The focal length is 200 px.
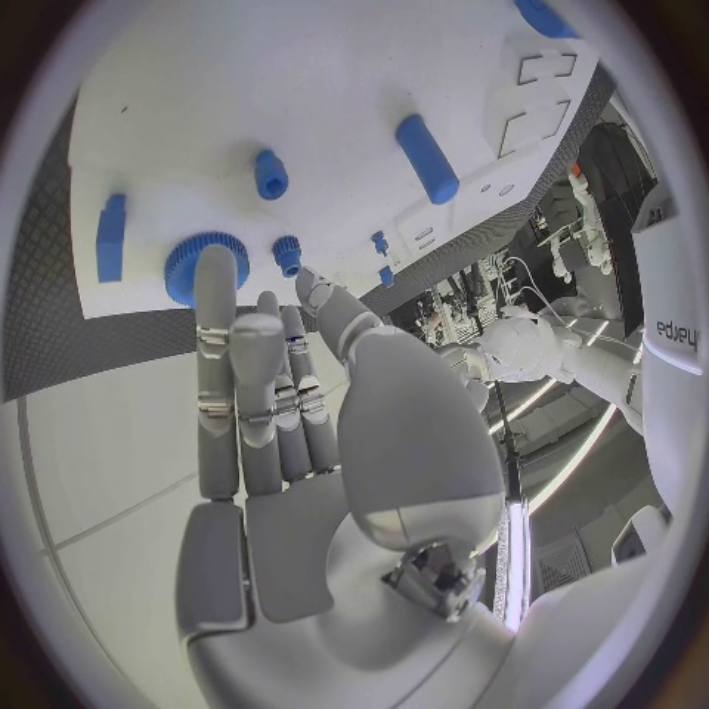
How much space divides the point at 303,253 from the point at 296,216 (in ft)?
0.160

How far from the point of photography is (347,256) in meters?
0.218

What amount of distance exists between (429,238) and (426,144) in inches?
7.87

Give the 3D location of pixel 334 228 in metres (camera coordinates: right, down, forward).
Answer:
(-0.011, -0.087, 0.159)

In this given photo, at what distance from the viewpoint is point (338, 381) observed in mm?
1487

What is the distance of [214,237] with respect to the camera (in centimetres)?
9.9

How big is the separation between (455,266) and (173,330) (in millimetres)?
641

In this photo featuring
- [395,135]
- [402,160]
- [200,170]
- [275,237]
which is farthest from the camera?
[275,237]

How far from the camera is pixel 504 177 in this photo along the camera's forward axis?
14.9 centimetres

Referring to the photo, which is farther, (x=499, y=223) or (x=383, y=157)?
(x=499, y=223)

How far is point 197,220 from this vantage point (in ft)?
0.276

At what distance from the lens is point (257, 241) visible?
12.9cm

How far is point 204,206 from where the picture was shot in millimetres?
80

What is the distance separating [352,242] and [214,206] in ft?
0.456

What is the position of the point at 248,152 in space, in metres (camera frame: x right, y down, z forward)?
(-0.046, -0.075, 0.068)

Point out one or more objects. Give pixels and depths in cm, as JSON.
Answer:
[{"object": "ribbed blue disc", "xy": [185, 269], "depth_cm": 9.5}]

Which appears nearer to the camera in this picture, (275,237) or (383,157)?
(383,157)

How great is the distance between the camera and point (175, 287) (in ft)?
0.325
